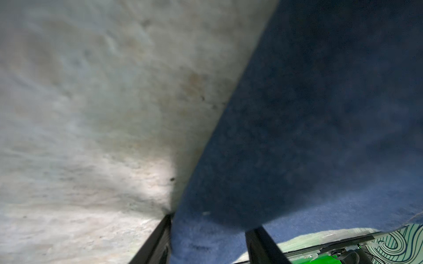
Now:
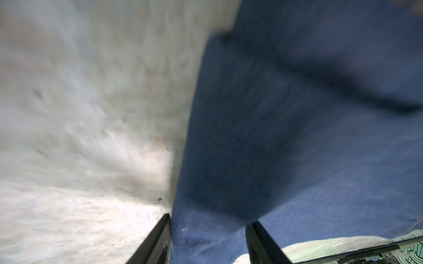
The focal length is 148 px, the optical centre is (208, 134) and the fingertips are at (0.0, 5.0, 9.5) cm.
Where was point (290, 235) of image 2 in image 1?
[302, 226]
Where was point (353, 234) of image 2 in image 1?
[355, 226]
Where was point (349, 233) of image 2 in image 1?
[354, 224]
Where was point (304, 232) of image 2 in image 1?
[316, 223]
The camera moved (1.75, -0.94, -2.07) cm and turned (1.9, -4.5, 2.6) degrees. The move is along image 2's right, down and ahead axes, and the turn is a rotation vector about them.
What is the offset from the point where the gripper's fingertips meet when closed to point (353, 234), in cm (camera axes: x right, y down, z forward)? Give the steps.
In image 1: (355, 226)
Lens distortion: small
With the camera's turn undone = (355, 226) rotated by (-1.9, 4.5, -2.6) degrees = (389, 234)
Parallax in x = 389 - 353 = 36 px
Pixels from centre = 389 - 208 = 181 px
Depth = (focal length * move right - pixels from centre * move ahead) / parallax = (148 * 1.75 - 181 * (-2.07)) / 36 = (259 - (-374.67)) / 36 = 633.67 / 36 = 17.6 cm
Right of the camera ≈ 17.3 cm
Down from the camera ≈ 11.2 cm
Offset = (right, down, depth) - fingertips = (17.3, 11.2, 17.6) - (0.0, 5.0, 9.5) = (17.3, 6.2, 8.1) cm
Between the fingers? no
